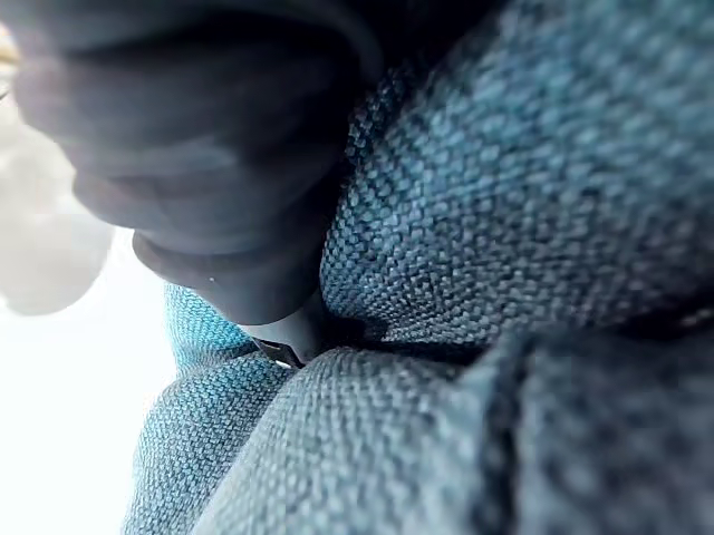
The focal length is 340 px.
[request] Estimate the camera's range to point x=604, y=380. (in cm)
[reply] The camera is 4.9 centimetres from point x=604, y=380.
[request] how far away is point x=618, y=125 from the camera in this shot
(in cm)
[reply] I'd estimate 4.9 centimetres.
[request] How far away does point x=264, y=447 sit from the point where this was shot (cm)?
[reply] 6.4 centimetres.
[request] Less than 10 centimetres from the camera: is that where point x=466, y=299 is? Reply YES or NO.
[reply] YES
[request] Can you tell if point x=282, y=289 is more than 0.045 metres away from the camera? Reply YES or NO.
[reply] YES
